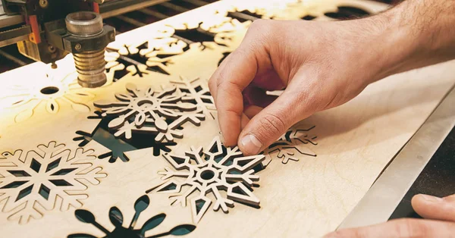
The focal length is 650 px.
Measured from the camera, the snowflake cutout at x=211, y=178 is 56.5 cm away.
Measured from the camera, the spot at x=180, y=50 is 77.7 cm away.
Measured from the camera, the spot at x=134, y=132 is 61.9 cm away.
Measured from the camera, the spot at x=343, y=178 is 57.2 cm away.
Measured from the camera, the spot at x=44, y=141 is 59.8 cm away.
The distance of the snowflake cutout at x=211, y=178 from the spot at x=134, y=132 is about 10.0 cm.
